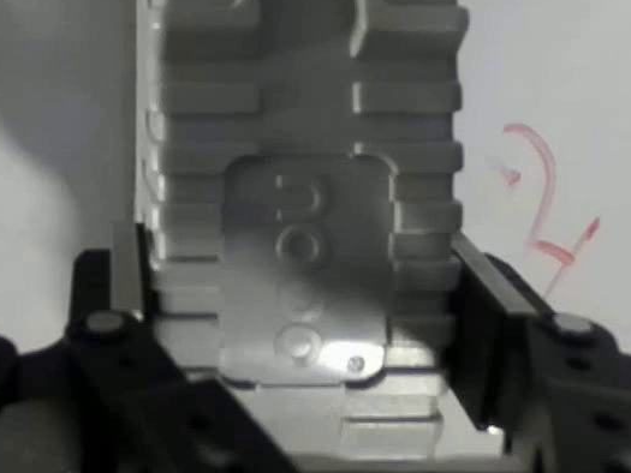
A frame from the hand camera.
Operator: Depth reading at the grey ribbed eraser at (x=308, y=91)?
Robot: 14.2 cm
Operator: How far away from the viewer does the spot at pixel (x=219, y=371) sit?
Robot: 14.7 cm
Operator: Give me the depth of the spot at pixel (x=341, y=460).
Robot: 15.5 cm
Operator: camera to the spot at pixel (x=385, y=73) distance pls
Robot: 14.4 cm
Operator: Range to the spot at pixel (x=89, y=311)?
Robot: 13.2 cm
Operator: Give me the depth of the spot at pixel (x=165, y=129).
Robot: 13.7 cm
